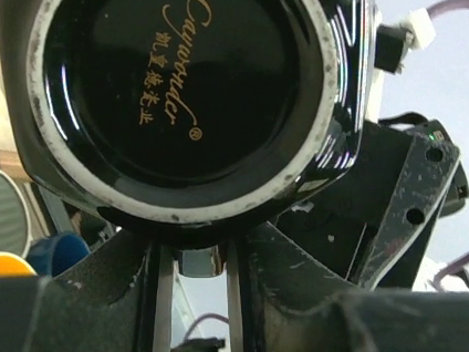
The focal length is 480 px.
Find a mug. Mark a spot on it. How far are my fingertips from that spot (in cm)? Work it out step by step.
Where the fingertips would meet: at (200, 194), depth ≈ 14.9 cm
Mug: at (187, 10), depth ≈ 8.4 cm
Forward = object depth - fingertip depth = 8.4 - 14.9 = -6.5 cm
Right of the fingertips ≈ -0.2 cm
Down from the fingertips ≈ -4.0 cm
Distance = sqrt(forward^2 + right^2 + down^2) = sqrt((-6.5)^2 + (-0.2)^2 + (-4.0)^2) = 7.6 cm
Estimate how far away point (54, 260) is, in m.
0.456
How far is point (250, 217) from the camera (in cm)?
8.9
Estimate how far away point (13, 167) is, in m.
0.500
